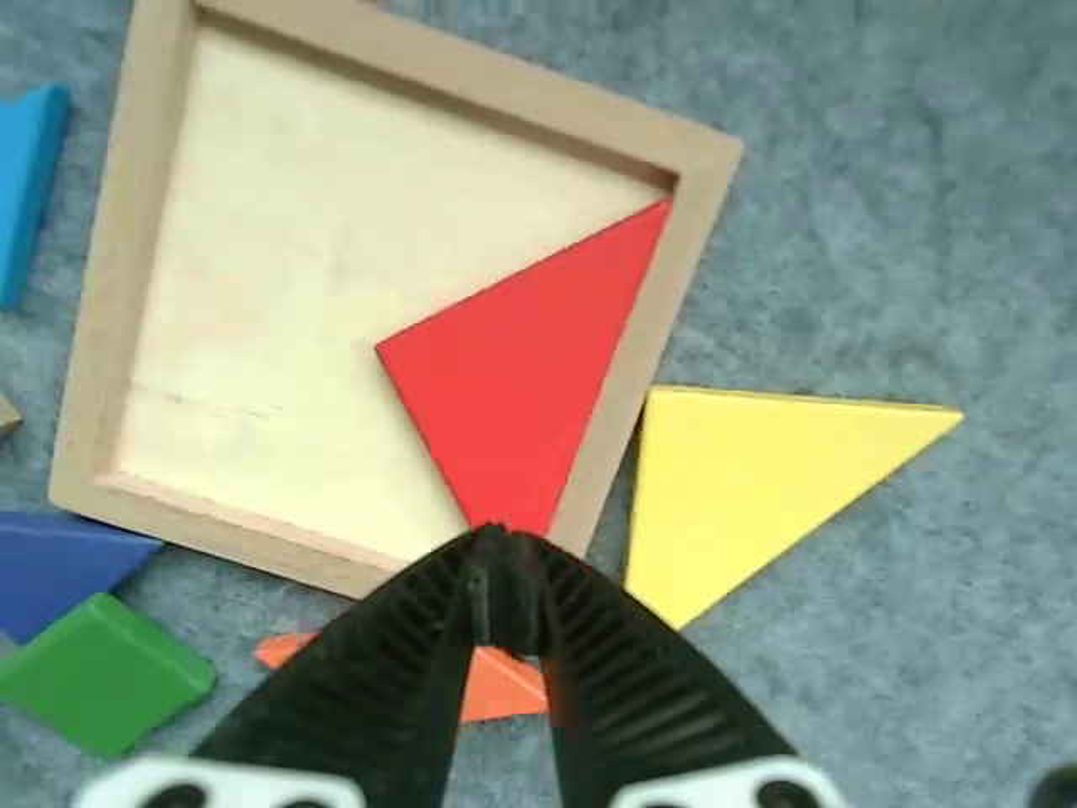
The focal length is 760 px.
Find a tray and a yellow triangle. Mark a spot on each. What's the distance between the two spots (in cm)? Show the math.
Tray: pixel (118, 253), depth ≈ 15.9 cm
Yellow triangle: pixel (758, 473), depth ≈ 16.7 cm
Offset in the image plane ≈ 14.3 cm
Depth offset = 16.7 - 15.9 = 0.8 cm
Distance = √(offset in the image plane² + depth offset²) = √(14.3² + 0.8²) = 14.3 cm
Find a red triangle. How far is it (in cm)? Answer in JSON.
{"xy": [524, 379], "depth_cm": 16.2}
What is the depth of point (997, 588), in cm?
18.0
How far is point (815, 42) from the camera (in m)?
0.153
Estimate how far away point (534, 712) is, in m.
0.181
